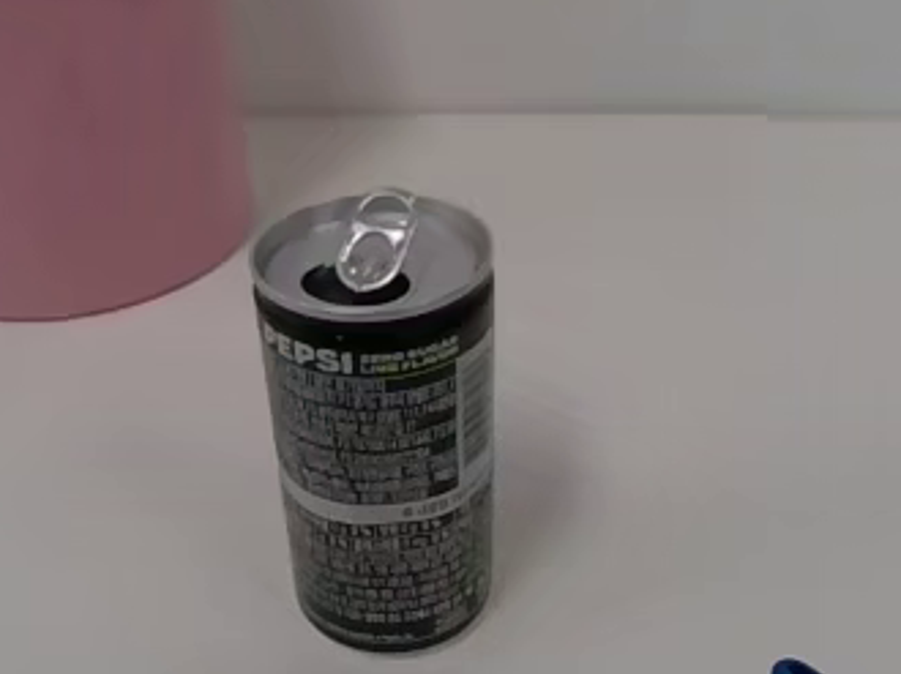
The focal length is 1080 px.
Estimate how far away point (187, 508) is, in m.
0.315
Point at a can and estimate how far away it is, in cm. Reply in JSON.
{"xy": [378, 435], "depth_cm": 22.5}
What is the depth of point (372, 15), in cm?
51.7
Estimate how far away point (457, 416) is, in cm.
22.9
